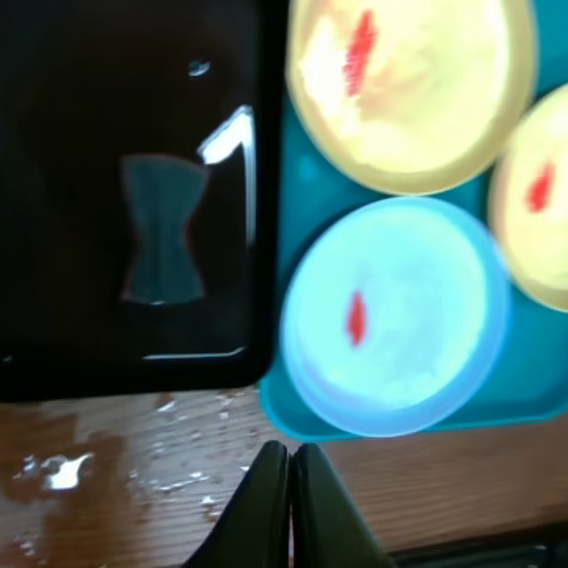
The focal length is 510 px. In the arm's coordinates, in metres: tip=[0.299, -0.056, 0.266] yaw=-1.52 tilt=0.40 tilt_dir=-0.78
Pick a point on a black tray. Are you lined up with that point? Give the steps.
Black tray: pixel (112, 95)
Where the gripper would land: (173, 262)
Offset right in the image ≈ -0.034 m
Offset up in the image ≈ 0.105 m
Image right, in the arm's axes = (cos(yaw), sin(yaw)) = (cos(-1.52), sin(-1.52)) = (0.051, -0.999)
Image up, in the arm's axes = (-sin(yaw), cos(yaw)) = (0.999, 0.051)
Move = offset right × image right + offset up × image up = -0.034 × (0.051, -0.999) + 0.105 × (0.999, 0.051) = (0.103, 0.039) m
New position = tip + move = (0.299, -0.056) + (0.103, 0.039) = (0.402, -0.017) m
Length of the move = √(0.103² + 0.039²) = 0.110 m
Lined up (within 0.02 m)? 0.110 ≥ 0.02, so no
